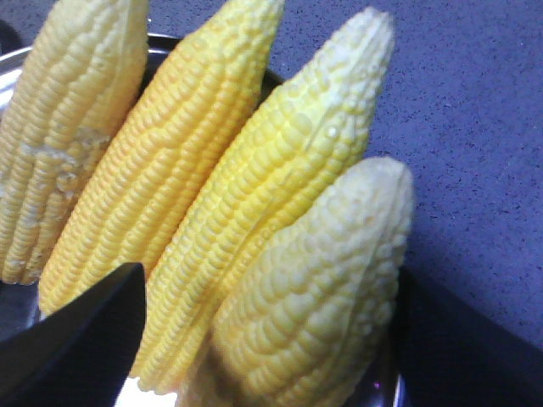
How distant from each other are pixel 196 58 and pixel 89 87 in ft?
0.141

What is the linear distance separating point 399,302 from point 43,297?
0.162 meters

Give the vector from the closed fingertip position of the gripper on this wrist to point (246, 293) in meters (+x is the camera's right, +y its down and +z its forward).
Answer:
(-0.007, -0.003, -0.010)

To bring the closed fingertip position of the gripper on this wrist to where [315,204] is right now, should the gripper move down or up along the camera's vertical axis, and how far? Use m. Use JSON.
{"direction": "up", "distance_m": 0.027}

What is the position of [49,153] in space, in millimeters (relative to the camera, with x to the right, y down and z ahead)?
(-91, -16, 174)

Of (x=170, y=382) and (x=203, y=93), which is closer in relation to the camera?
(x=203, y=93)

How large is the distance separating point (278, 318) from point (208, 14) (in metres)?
0.341

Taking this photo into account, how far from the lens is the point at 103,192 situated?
0.558ft

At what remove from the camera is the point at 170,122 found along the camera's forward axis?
156 mm

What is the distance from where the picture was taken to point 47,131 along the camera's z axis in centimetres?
16.9

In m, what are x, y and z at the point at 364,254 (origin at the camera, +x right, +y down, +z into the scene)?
(0.020, 0.014, 0.090)

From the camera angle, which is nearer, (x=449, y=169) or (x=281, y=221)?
(x=281, y=221)

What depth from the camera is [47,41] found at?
0.155 meters

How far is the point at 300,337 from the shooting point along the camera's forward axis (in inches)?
3.86

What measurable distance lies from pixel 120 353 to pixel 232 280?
0.060 meters

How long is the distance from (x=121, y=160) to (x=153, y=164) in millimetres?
15

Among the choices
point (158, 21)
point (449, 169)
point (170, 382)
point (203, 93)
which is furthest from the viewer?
point (158, 21)

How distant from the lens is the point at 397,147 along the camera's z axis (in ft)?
1.024

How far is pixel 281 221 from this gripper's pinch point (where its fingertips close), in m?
0.026

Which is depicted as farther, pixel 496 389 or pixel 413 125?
pixel 413 125

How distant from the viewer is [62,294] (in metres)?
0.186

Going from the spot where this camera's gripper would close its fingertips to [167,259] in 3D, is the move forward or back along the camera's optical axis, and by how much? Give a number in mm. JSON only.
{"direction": "forward", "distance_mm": 48}

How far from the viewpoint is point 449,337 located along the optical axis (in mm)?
83

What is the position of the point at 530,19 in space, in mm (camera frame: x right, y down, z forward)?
(215, -143, 354)

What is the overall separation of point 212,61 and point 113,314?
9.4 centimetres

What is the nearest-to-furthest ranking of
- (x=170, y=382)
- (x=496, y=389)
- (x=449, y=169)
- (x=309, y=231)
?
(x=496, y=389) → (x=309, y=231) → (x=170, y=382) → (x=449, y=169)

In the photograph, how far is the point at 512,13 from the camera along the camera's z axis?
357 mm
